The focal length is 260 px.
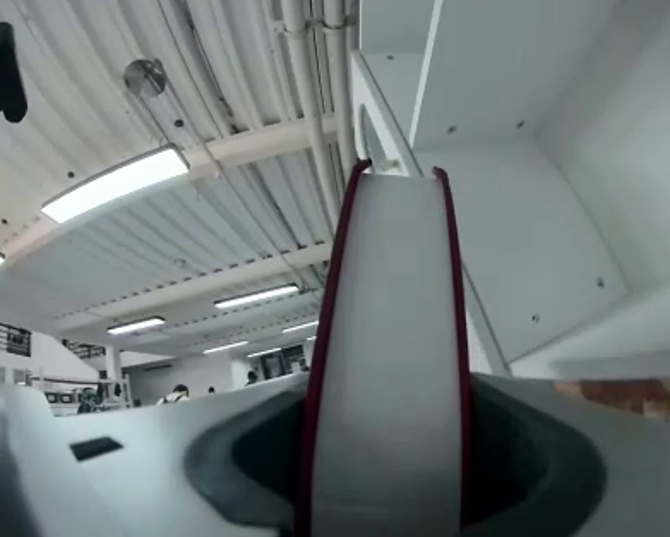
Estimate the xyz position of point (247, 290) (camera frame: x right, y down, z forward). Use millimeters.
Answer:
(-1395, 360, 4178)

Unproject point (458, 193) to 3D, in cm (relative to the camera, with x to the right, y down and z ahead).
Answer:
(16.2, -10.1, 30.8)

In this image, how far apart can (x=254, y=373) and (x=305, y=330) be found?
4.515ft

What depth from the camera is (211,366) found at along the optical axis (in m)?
5.305

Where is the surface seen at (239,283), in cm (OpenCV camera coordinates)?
(-145.3, 24.1, 395.2)

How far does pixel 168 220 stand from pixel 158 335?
10.852 ft

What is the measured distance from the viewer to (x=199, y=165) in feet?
5.461

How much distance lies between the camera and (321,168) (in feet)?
5.571

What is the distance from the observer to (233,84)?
1.408 m

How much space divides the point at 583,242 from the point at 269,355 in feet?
18.348

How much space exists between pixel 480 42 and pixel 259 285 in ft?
13.887

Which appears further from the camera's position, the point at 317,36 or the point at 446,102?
the point at 317,36

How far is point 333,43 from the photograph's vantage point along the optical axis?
90.6 centimetres

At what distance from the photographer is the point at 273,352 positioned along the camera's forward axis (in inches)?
208.52

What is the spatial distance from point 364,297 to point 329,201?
2.023 m

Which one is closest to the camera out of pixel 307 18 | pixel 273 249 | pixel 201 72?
pixel 307 18

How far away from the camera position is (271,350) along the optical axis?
530.7 cm

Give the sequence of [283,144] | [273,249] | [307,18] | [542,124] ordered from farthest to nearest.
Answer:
[273,249]
[283,144]
[307,18]
[542,124]

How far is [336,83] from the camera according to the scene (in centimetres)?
110.6

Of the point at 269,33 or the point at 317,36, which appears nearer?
the point at 317,36

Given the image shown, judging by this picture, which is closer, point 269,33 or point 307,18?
point 307,18

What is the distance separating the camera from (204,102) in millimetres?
1467

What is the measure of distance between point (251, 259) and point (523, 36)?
3.763 meters
